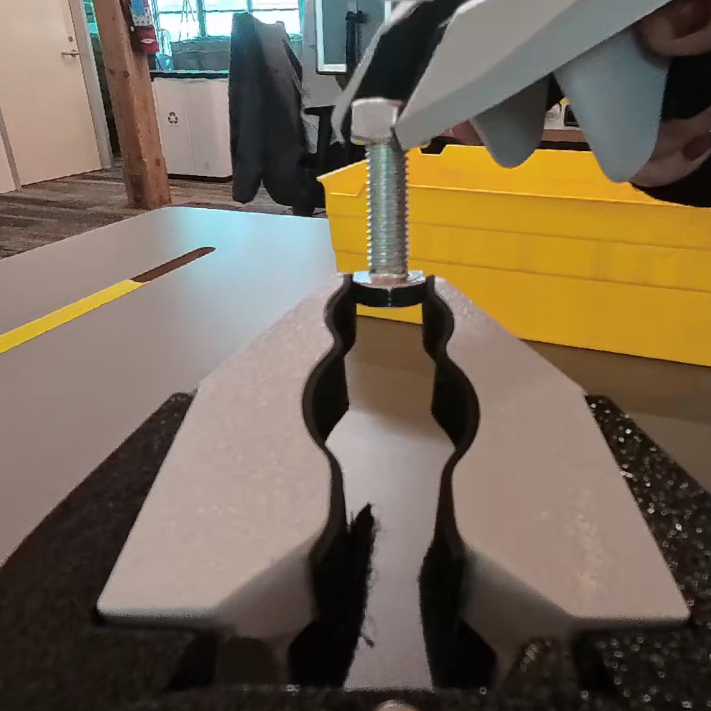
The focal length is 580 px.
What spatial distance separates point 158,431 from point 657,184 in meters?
0.18

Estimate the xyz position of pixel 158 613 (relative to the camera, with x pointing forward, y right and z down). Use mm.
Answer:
(66, -21, 28)

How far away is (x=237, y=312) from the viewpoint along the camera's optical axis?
451mm

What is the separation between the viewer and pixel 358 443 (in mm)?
294

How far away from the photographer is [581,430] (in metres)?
0.09

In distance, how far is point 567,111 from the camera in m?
1.55

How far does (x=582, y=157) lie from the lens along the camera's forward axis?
19.80 inches

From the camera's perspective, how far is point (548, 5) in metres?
0.10

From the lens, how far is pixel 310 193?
221.3 cm

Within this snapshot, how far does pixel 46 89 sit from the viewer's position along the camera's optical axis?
14.427ft

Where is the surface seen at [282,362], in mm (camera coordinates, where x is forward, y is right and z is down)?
(103, -12, 1)

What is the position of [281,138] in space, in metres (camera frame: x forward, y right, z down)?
(2.122, -0.262, -0.815)

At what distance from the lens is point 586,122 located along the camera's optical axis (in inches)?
5.04
